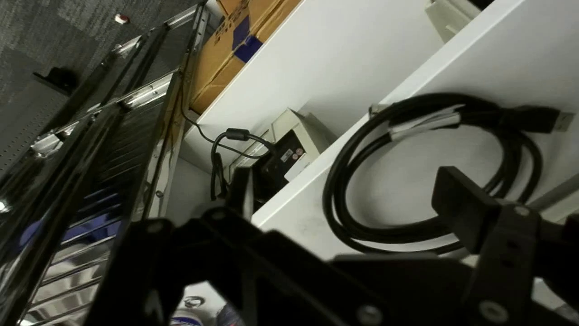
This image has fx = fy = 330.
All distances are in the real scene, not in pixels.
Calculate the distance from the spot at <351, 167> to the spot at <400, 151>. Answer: 3.7 centimeters
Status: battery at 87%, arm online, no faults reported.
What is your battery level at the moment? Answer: 87%
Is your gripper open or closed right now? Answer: My gripper is open, with its fingers spread apart.
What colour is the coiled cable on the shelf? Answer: Black
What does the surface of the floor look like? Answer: It's a dark grey carpet with a mottled, streaky texture.
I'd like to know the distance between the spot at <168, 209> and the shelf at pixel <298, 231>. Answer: 34.2 centimeters
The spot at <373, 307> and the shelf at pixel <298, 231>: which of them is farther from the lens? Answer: the shelf at pixel <298, 231>
